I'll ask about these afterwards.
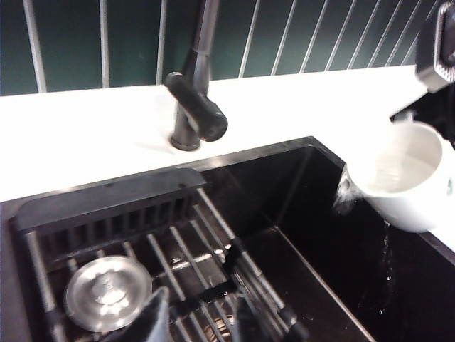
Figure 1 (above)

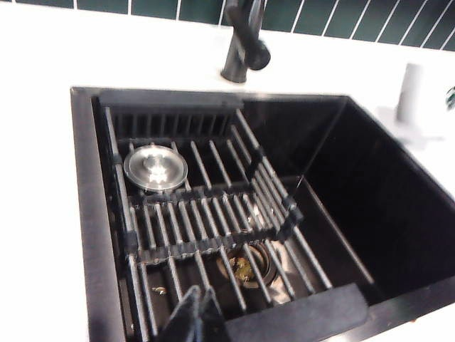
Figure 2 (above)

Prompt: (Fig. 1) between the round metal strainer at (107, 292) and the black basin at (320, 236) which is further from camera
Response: the black basin

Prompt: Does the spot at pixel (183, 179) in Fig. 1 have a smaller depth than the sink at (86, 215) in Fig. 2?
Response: no

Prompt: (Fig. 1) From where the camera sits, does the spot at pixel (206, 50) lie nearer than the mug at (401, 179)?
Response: no

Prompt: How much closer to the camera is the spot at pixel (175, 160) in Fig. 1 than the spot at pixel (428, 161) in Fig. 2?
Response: 8.4 centimetres

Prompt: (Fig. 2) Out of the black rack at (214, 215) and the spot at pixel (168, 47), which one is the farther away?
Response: the spot at pixel (168, 47)

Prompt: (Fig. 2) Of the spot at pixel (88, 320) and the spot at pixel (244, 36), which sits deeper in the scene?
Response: the spot at pixel (244, 36)

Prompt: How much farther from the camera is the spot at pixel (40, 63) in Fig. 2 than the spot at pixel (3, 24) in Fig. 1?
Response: 12.2 centimetres

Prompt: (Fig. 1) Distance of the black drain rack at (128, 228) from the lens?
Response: 40.2 centimetres

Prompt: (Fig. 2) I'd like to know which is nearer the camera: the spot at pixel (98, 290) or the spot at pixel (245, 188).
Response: the spot at pixel (98, 290)

